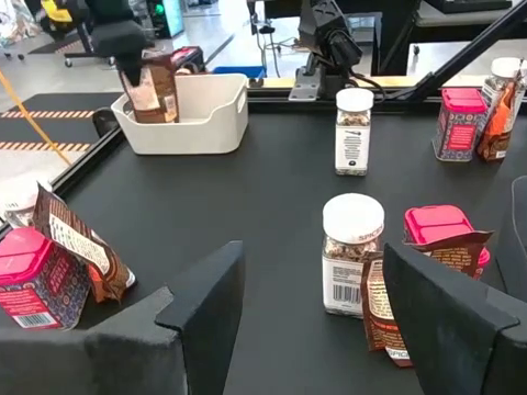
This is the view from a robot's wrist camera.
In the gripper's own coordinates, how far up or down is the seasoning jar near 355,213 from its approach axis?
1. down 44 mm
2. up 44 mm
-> 1
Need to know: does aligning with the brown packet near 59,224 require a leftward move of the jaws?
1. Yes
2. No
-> 1
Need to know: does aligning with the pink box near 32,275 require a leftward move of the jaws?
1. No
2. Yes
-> 2
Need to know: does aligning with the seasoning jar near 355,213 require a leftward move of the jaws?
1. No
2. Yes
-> 1
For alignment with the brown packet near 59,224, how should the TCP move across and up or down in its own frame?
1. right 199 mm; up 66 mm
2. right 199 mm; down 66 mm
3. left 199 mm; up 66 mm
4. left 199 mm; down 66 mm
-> 4
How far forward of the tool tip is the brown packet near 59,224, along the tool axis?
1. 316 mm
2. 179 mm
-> 2
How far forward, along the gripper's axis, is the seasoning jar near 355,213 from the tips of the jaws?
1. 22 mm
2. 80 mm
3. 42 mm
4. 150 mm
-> 4
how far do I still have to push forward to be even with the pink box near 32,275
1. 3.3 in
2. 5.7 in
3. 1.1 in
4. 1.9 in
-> 2
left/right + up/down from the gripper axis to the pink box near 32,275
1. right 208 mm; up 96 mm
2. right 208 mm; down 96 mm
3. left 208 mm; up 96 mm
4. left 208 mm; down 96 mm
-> 4
